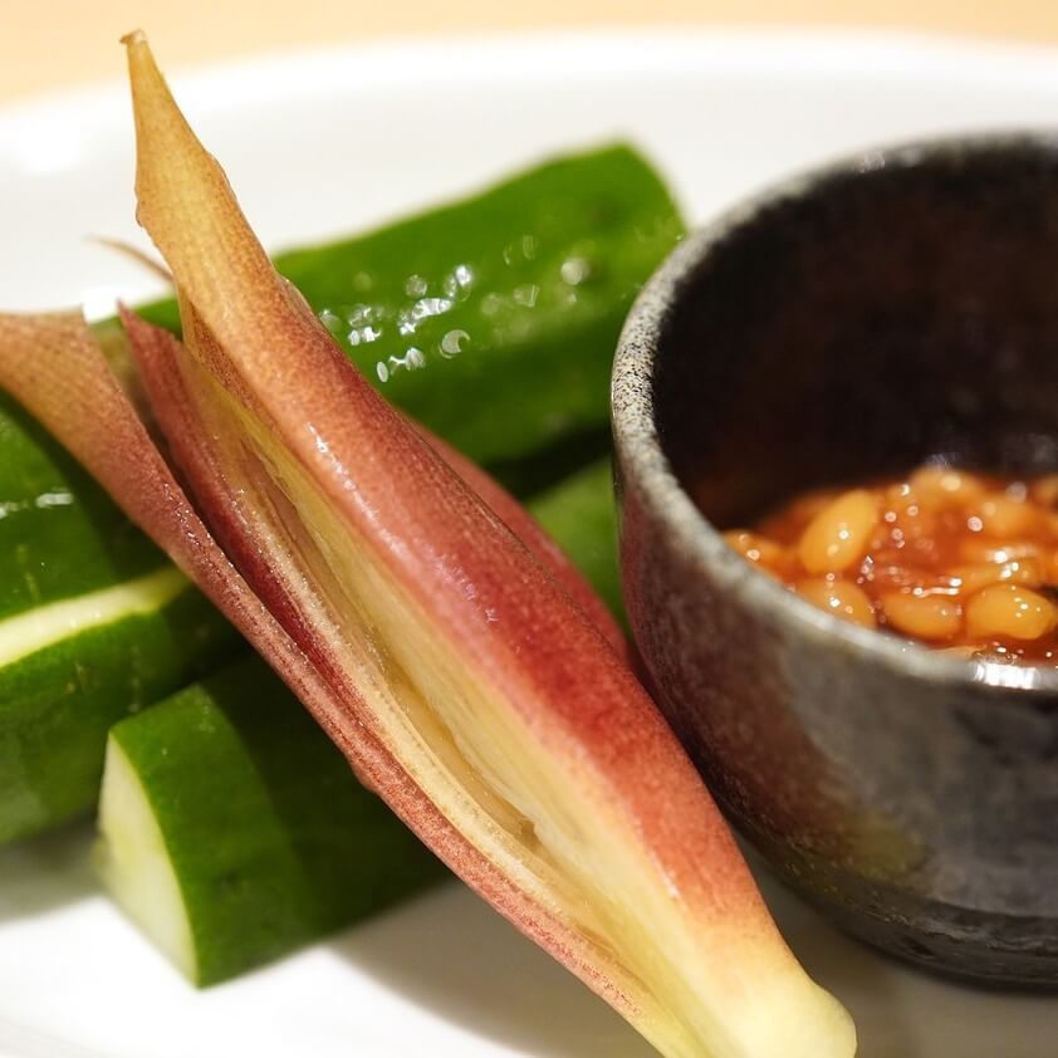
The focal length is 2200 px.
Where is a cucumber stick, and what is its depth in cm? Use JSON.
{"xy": [498, 300], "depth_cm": 21.5}
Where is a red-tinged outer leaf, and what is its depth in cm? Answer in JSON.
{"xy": [460, 646], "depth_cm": 16.4}
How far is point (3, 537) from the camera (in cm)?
18.6
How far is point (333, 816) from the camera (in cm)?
18.7
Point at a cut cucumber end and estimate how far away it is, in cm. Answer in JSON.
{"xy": [141, 862], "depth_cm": 18.6}
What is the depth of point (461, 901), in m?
0.19
